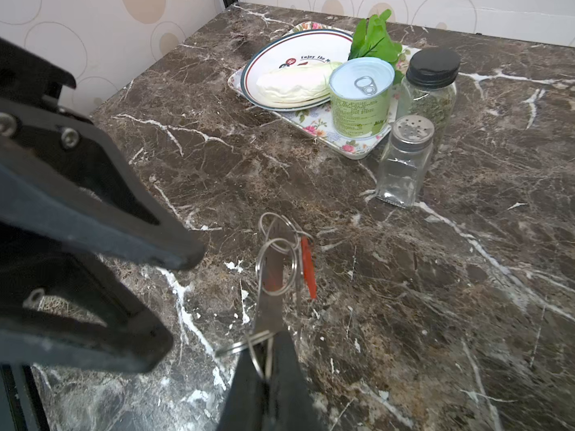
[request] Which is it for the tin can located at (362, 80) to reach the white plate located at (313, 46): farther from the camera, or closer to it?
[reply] farther
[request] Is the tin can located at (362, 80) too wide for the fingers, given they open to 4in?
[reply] No
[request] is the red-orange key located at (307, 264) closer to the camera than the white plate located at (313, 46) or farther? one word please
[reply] closer
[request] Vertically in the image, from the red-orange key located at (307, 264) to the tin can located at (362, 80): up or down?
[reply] up
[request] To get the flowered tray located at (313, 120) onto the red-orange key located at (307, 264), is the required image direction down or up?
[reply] down
